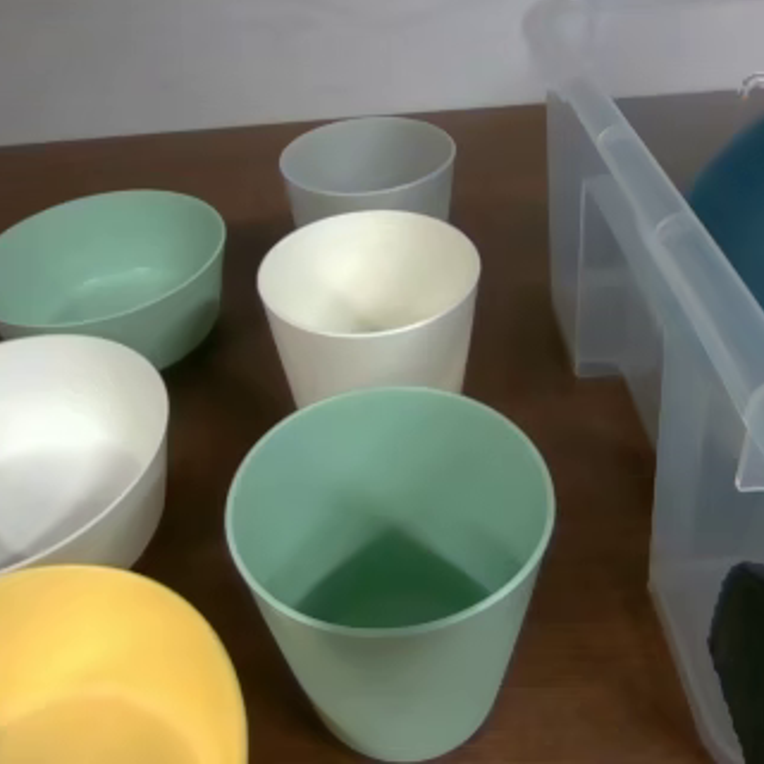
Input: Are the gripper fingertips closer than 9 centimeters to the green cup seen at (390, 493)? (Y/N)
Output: N.
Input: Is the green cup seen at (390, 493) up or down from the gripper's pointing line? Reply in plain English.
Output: In the end effector's frame, the vertical direction toward the green cup seen at (390, 493) is down.
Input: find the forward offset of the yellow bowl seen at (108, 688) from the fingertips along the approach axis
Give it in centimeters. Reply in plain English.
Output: The fingertips would draw level with the yellow bowl seen at (108, 688) after a forward move of 9.1 centimeters.
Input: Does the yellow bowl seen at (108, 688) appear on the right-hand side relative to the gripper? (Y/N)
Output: N.
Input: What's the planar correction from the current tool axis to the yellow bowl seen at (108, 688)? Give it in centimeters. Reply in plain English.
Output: In the end effector's frame, pointing the fingers straight at the yellow bowl seen at (108, 688) calls for a shift of 7.4 centimeters to the left and 12.6 centimeters down.
